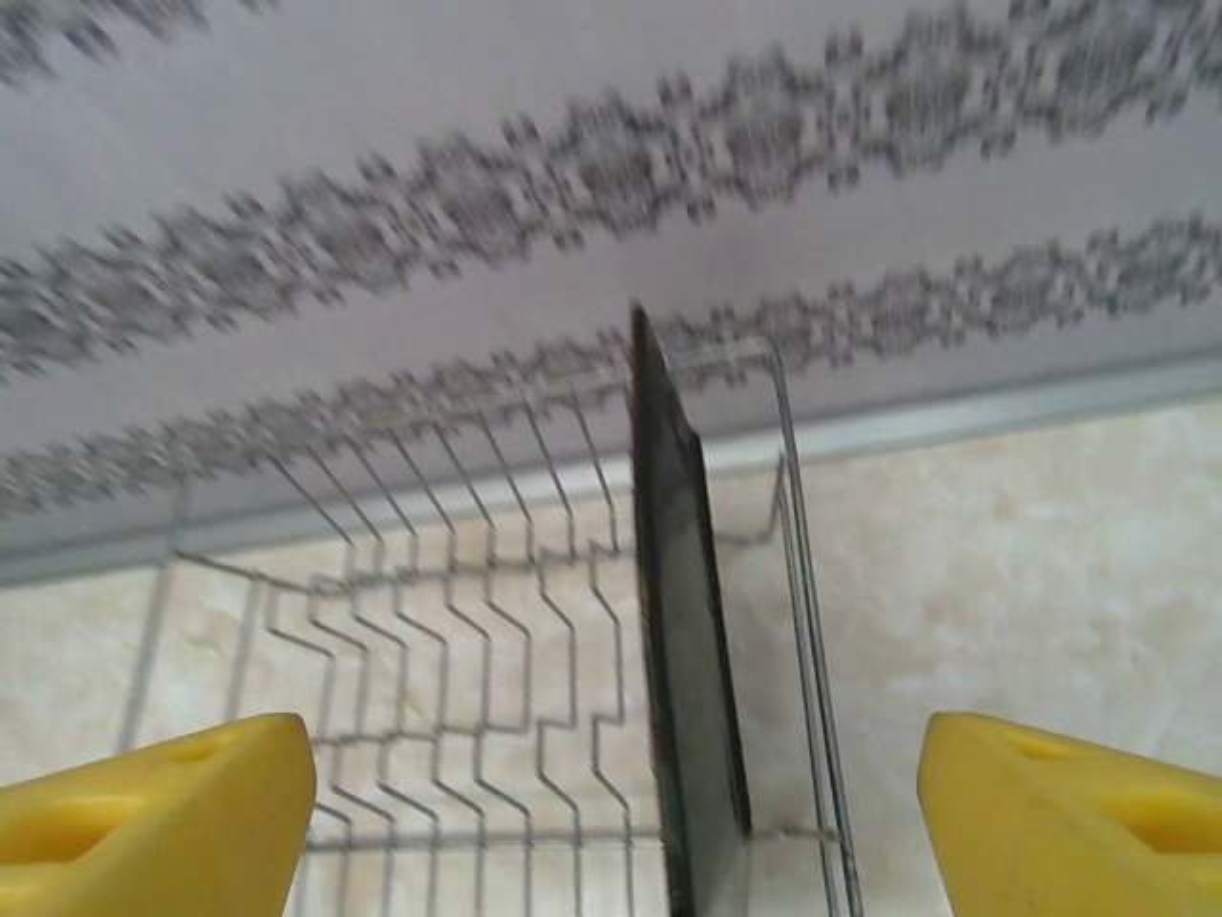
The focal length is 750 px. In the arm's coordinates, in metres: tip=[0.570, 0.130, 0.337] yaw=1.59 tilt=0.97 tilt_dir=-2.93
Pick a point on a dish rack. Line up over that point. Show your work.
Dish rack: pixel (499, 654)
Going straight down, the gripper lands at: (789, 836)
Offset right in the image ≈ -0.157 m
Offset up in the image ≈ 0.100 m
Image right, in the arm's axes = (cos(yaw), sin(yaw)) = (cos(1.59), sin(1.59)) = (-0.019, 1.000)
Image up, in the arm's axes = (-sin(yaw), cos(yaw)) = (-1.000, -0.019)
Move = offset right × image right + offset up × image up = -0.157 × (-0.019, 1.000) + 0.100 × (-1.000, -0.019) = (-0.097, -0.159) m
New position = tip + move = (0.570, 0.130) + (-0.097, -0.159) = (0.473, -0.029) m
Distance to move = √((-0.097)² + (-0.159)²) = 0.186 m
Lined up already (within 0.02 m)? 0.186 ≥ 0.02, so no
